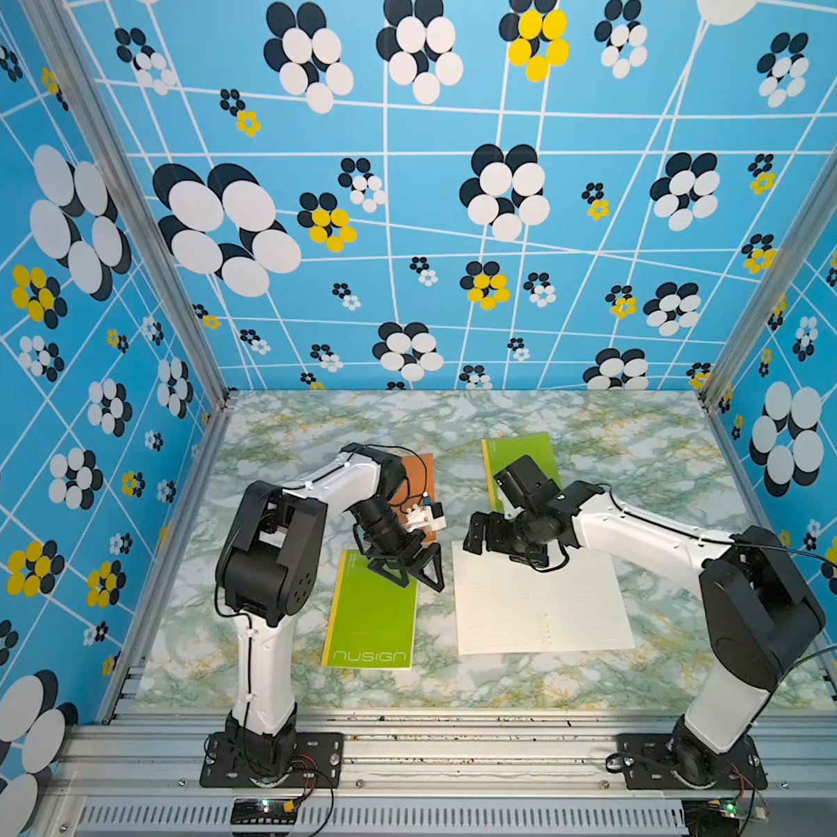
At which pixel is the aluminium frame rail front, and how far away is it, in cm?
(205, 775), 73.8 cm
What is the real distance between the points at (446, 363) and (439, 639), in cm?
62.0
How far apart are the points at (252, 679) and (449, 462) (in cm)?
60.9
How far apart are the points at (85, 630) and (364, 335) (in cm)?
74.2
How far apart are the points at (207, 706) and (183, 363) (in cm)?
68.9
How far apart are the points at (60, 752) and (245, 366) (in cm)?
78.9
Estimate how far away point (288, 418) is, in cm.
119.3
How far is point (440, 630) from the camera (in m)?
0.878
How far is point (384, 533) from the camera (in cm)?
81.6
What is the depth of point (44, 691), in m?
0.725
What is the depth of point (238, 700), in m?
0.628
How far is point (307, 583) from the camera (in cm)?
57.2
